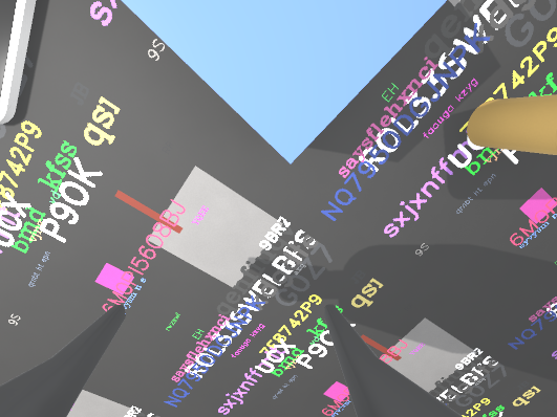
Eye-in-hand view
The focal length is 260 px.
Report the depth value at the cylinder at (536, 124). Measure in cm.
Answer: 11.5
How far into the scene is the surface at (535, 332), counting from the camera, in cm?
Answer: 20.6
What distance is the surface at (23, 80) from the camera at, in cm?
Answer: 11.2
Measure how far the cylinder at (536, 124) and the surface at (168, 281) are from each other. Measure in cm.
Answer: 19.3
